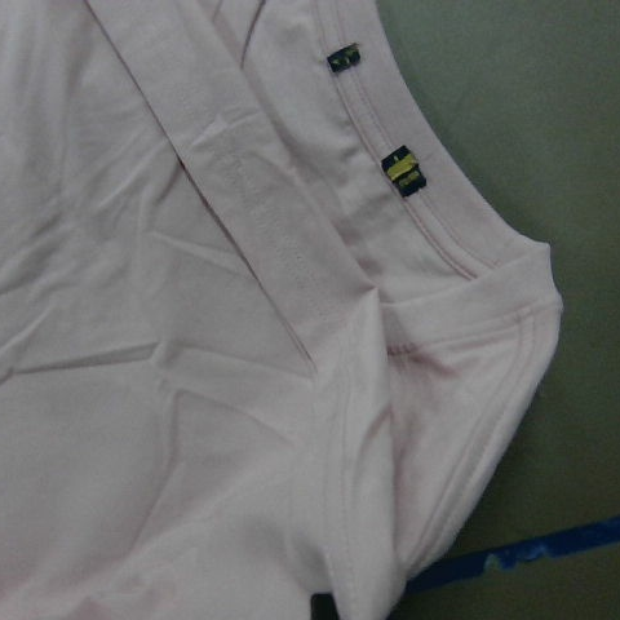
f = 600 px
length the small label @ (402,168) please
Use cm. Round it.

2cm

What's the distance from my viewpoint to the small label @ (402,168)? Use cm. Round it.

24cm

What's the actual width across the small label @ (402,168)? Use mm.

12mm

